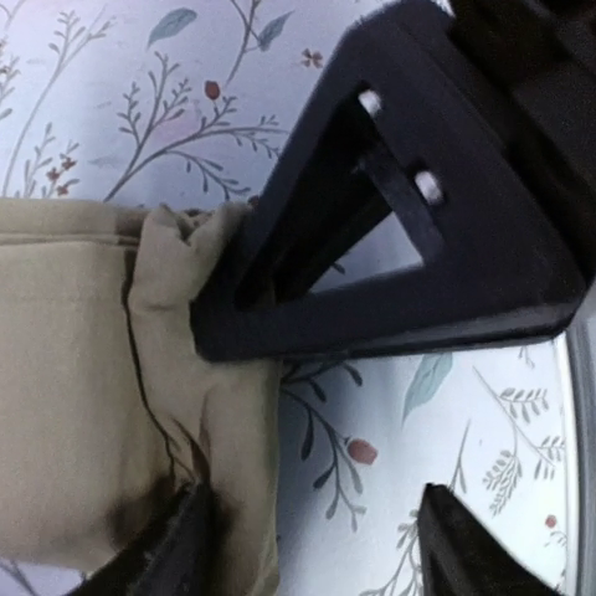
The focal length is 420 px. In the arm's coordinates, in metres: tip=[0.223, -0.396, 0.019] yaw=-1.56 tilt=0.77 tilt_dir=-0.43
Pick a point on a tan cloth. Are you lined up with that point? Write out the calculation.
Tan cloth: at (73, 404)
Spot straight below the gripper: (291, 490)
Gap right in the image ≈ -0.059 m
Gap up in the image ≈ 0.023 m
Image right, in the arm's axes = (cos(yaw), sin(yaw)) = (cos(-1.56), sin(-1.56)) = (0.011, -1.000)
Image up, in the arm's axes = (-sin(yaw), cos(yaw)) = (1.000, 0.011)
Move = gap right * image right + gap up * image up = -0.059 * (0.011, -1.000) + 0.023 * (1.000, 0.011) = (0.022, 0.059) m
Target = tip + move = (0.223, -0.396) + (0.022, 0.059) = (0.245, -0.337) m
Length of the move = sqrt(0.022^2 + 0.059^2) = 0.063 m
Lined up (within 0.02 m)? 0.063 >= 0.02, so no
